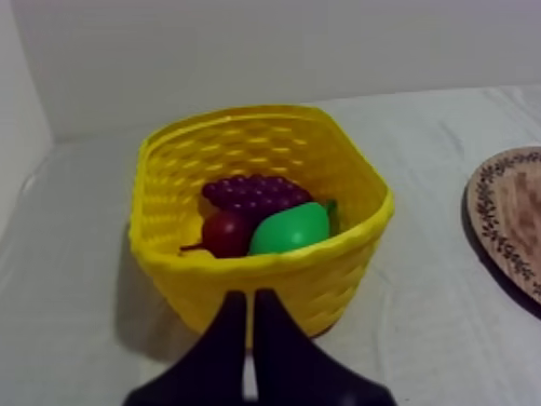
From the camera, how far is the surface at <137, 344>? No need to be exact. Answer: 34 cm
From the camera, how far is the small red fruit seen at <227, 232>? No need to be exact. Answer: 38 cm
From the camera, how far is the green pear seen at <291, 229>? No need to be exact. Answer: 35 cm
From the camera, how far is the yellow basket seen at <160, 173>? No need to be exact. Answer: 41 cm
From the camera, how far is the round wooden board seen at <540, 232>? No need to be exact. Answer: 38 cm
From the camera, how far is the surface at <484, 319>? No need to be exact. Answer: 31 cm
